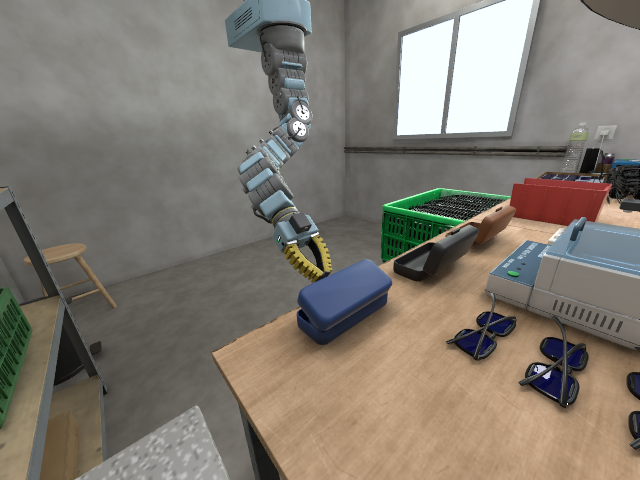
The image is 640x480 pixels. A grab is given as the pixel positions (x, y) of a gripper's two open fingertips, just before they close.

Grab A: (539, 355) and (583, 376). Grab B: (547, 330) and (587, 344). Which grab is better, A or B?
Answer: A

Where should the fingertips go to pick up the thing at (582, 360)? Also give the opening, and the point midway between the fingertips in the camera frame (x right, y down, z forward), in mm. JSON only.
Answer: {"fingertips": [[545, 358], [575, 372]], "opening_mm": 31, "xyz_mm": [324, 169, 351]}

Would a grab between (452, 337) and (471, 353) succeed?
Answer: No

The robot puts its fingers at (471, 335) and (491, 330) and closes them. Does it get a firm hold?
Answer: No

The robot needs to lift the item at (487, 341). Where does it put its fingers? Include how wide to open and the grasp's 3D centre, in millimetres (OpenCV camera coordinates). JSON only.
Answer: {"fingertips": [[477, 325], [497, 339]], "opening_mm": 34, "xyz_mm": [266, 147, 415]}

